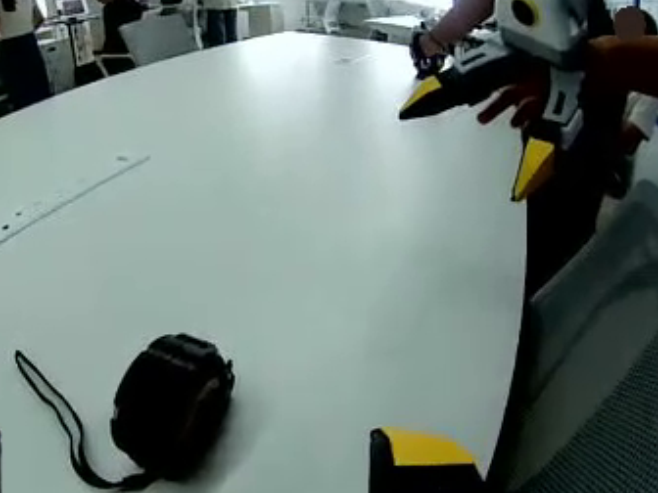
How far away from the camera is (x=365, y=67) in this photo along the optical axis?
1.260 meters

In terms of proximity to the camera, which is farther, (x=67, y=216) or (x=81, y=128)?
(x=81, y=128)

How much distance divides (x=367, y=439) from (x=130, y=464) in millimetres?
167

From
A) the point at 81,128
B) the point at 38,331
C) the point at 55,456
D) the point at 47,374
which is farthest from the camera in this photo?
the point at 81,128

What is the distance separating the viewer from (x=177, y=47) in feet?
4.897

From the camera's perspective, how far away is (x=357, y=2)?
4886mm

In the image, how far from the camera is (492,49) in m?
0.312

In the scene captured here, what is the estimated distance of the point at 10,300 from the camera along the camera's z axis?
1.061 feet

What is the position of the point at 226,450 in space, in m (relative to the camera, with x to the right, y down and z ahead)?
(-0.063, 0.141, 0.254)

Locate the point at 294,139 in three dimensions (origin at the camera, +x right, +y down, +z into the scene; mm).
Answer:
(-54, -182, 696)

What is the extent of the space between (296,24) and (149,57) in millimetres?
4718

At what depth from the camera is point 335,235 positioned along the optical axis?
475 millimetres

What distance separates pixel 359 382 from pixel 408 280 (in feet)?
0.457

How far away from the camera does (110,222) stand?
454 mm

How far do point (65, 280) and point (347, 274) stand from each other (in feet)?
0.956

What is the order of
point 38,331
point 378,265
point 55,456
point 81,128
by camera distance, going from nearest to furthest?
1. point 55,456
2. point 38,331
3. point 378,265
4. point 81,128

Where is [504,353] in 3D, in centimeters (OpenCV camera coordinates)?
(17.0, 9.5, 35.5)

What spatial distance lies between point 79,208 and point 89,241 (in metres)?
0.090

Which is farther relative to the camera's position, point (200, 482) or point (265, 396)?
point (265, 396)

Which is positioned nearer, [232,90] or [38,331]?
[38,331]

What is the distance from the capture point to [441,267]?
0.448 m

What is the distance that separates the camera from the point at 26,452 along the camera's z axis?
0.692 feet

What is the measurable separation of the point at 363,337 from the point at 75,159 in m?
0.556
